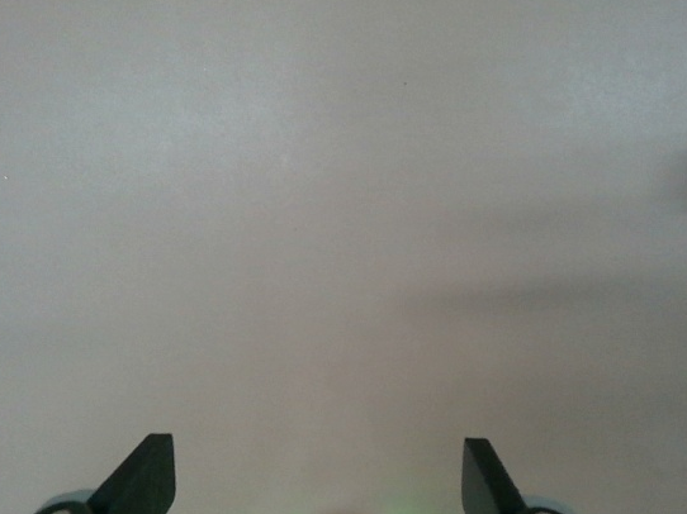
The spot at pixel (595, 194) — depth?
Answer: 0.598 m
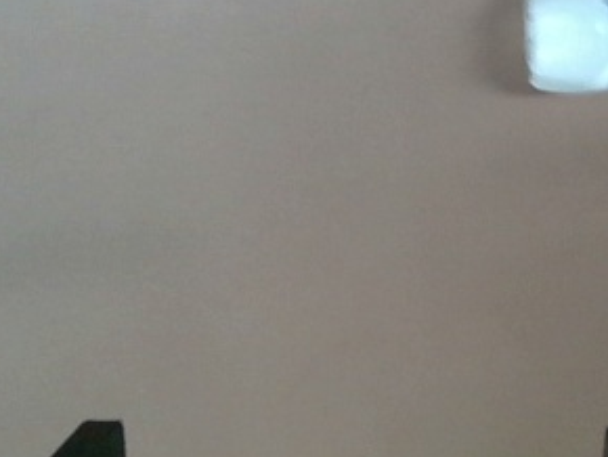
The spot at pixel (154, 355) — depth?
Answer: 0.666 m
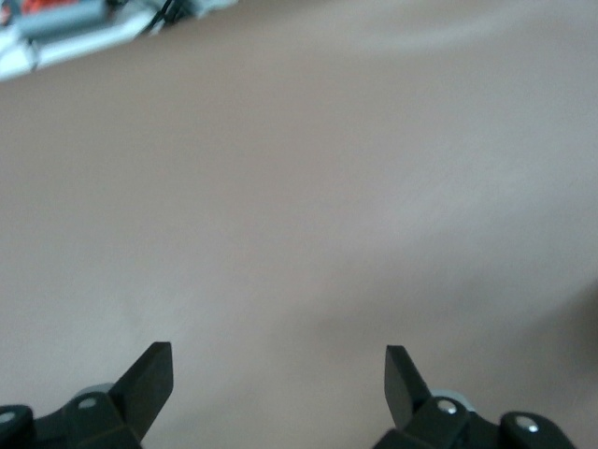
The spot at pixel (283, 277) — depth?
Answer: 0.344 m
